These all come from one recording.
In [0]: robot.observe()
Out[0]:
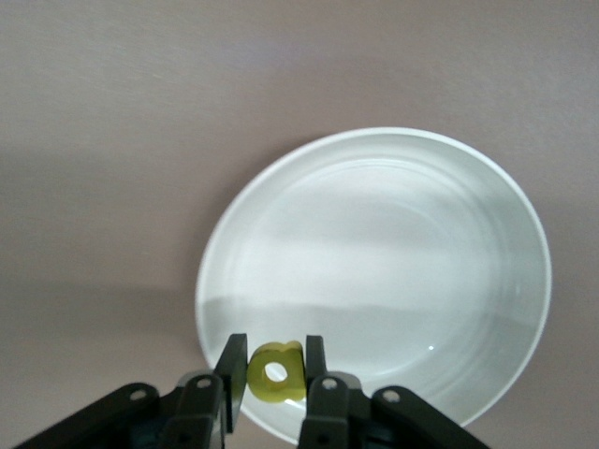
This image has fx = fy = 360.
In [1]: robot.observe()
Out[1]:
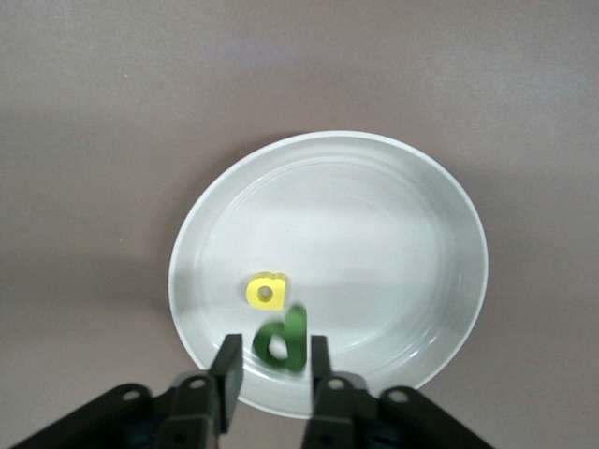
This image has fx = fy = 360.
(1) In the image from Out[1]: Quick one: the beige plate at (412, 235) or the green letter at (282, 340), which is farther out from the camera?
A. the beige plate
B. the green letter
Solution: A. the beige plate
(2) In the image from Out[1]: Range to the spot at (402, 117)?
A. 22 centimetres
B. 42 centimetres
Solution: A. 22 centimetres
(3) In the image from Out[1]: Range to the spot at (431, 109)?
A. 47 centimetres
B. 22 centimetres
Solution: B. 22 centimetres
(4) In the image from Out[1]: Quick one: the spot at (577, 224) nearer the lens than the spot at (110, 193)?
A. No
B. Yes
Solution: A. No
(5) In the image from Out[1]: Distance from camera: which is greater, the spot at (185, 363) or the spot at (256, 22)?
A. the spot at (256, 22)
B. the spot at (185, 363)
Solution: B. the spot at (185, 363)
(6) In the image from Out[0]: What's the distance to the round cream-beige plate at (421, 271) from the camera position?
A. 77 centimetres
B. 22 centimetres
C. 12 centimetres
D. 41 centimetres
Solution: B. 22 centimetres
